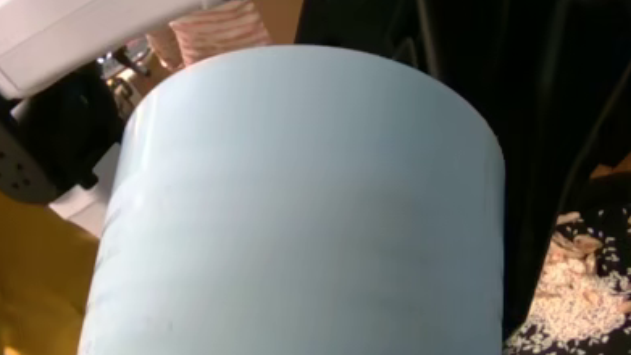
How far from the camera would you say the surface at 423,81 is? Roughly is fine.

Measured from the camera, the surface at 423,81 is 8 cm away.

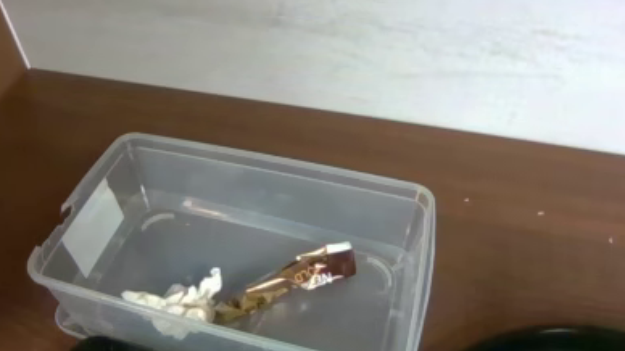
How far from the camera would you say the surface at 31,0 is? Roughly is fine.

Measured from the camera, the surface at 31,0 is 70 cm away.

